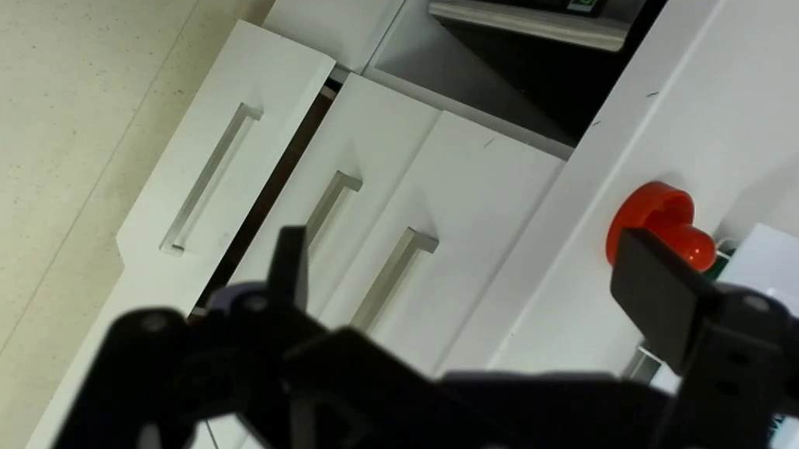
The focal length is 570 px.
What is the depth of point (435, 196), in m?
0.53
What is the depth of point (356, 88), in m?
0.74
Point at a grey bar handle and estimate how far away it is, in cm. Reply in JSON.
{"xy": [342, 181], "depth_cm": 63.2}
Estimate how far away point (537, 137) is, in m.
0.50
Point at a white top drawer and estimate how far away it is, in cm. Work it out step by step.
Position in the image: (266, 77)
Opposite edges: (151, 272), (288, 39)
Apparent size = sqrt((288 - 151)^2 + (272 - 39)^2) = 270 px
True size: about 42.2 cm
Distance = focal length * true size / apparent size = 570 * 42.2 / 270 = 89.1 cm
